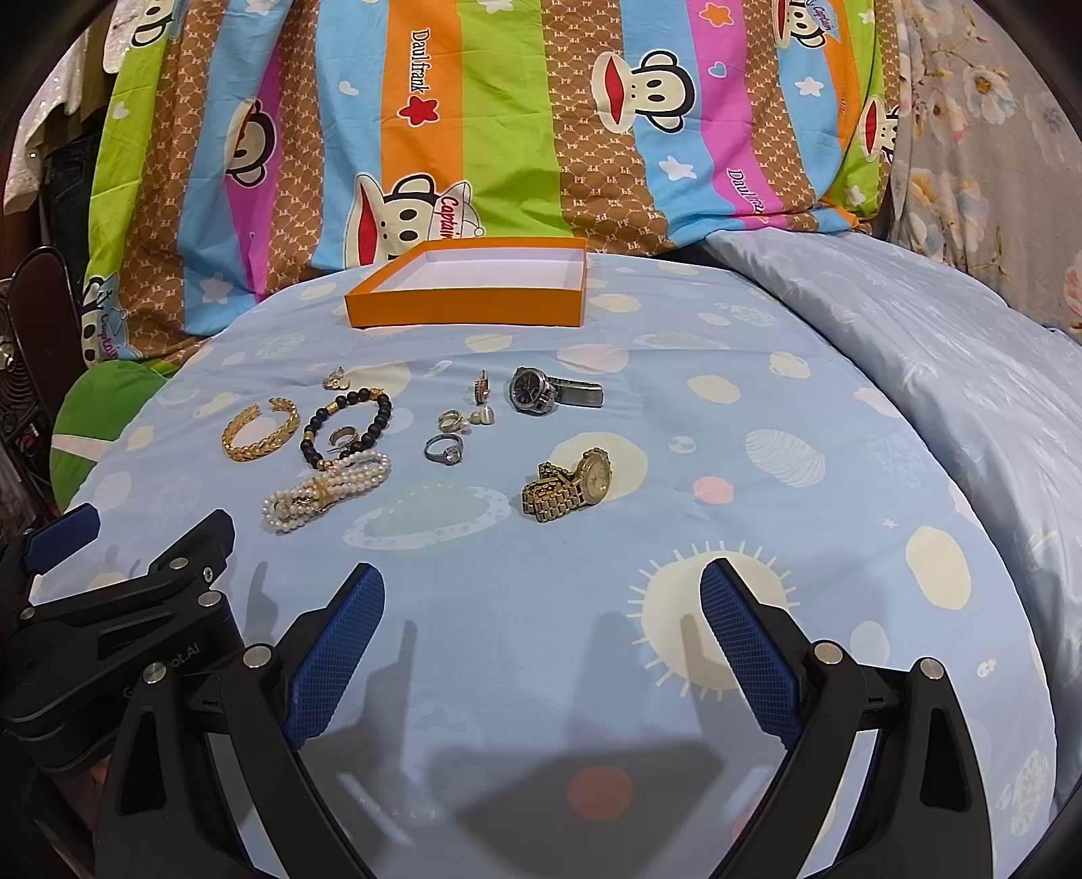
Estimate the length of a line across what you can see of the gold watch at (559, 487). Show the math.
True size ≈ 4.2 cm
Endpoints: (522, 500), (610, 470)
Apparent size = √((610 − 522)² + (500 − 470)²) = 93 px
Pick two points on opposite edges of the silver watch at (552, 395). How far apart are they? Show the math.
True size ≈ 5.3 cm
Endpoints: (509, 385), (598, 406)
Apparent size = √((598 − 509)² + (406 − 385)²) = 91 px
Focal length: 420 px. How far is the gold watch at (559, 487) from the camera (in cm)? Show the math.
Depth = focal length × true size ÷ apparent size = 420 × 4.2 ÷ 93 = 19.0 cm
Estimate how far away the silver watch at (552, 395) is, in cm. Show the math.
Depth = focal length × true size ÷ apparent size = 420 × 5.3 ÷ 91 = 24.5 cm
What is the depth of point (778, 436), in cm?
21.6
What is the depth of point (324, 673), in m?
0.072
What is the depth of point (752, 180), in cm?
57.5
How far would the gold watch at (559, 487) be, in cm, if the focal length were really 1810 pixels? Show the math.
Depth = focal length × true size ÷ apparent size = 1810 × 4.2 ÷ 93 = 81.7 cm
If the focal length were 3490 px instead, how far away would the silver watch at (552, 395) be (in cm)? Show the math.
Depth = focal length × true size ÷ apparent size = 3490 × 5.3 ÷ 91 = 203.3 cm
